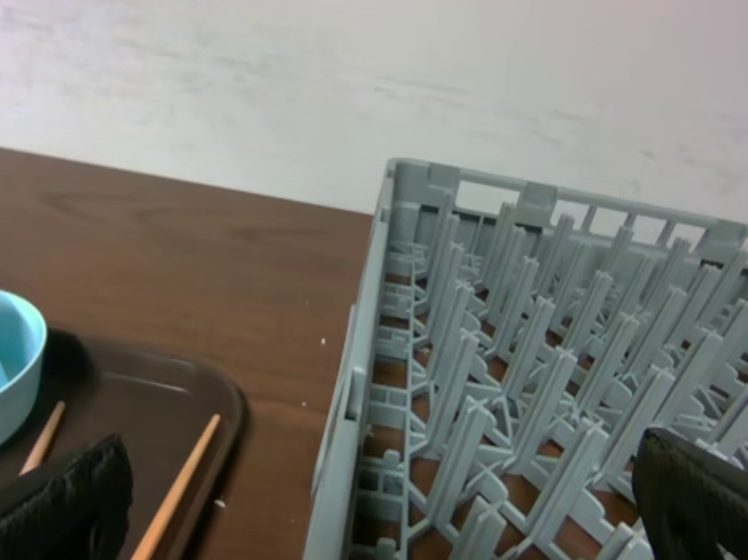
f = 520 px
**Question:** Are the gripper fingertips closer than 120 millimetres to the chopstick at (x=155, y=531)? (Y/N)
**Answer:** N

